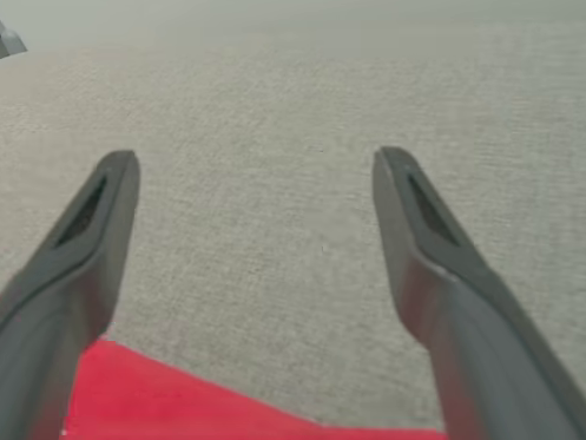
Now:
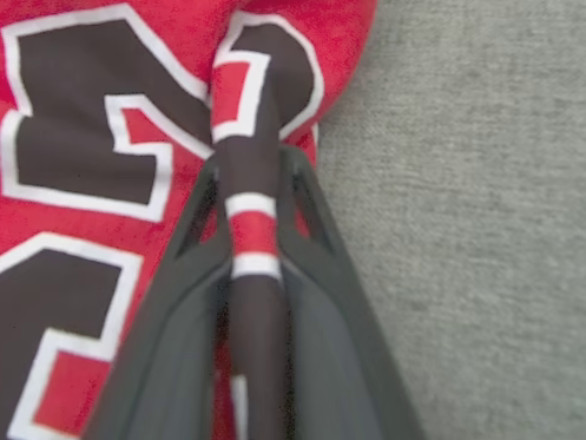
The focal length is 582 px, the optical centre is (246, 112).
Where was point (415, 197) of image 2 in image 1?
out of view
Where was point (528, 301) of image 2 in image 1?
out of view
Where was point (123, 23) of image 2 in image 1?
out of view
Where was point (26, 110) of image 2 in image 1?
out of view
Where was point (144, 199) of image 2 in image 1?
out of view
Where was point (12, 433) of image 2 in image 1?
out of view
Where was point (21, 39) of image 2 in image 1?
out of view
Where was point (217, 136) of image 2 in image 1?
out of view
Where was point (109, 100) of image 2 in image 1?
out of view
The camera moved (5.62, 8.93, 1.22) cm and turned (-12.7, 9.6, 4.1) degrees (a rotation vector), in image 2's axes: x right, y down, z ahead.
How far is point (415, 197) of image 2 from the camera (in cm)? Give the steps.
In image 1: out of view, so can't triangulate
Depth by eye ≈ 10.2 cm
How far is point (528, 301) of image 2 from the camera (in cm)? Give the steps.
In image 1: out of view, so can't triangulate
Depth by eye ≈ 8.8 cm
